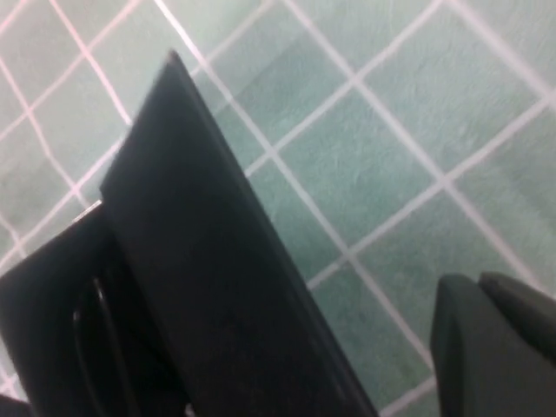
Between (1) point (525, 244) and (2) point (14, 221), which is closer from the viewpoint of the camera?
(1) point (525, 244)

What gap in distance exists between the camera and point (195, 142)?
135 millimetres

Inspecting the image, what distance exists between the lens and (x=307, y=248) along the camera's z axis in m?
0.195

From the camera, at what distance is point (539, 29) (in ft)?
0.559

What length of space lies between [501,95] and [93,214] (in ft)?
0.468

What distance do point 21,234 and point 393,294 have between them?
167 mm

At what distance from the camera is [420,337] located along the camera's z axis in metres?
0.181

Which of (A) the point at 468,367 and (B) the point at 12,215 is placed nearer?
(A) the point at 468,367

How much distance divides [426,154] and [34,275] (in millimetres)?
146

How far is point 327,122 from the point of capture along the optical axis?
7.59 inches

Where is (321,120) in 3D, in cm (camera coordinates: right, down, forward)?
(1.7, -3.7, 19.4)

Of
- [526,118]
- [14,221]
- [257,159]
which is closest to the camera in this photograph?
[526,118]

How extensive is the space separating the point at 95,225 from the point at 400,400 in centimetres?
12.1

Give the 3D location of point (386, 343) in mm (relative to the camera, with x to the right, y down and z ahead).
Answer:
(38, 43, 185)

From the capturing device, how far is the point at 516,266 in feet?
0.553

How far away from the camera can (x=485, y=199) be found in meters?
0.173

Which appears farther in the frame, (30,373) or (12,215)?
(12,215)

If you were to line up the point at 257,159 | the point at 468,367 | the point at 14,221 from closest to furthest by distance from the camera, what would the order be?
1. the point at 468,367
2. the point at 257,159
3. the point at 14,221

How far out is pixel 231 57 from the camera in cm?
21.0

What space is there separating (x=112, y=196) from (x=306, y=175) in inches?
2.71

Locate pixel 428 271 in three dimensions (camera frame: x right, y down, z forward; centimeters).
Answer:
(5.2, 1.8, 17.9)

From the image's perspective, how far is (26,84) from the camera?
0.805 ft

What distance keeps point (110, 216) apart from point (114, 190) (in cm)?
1.1
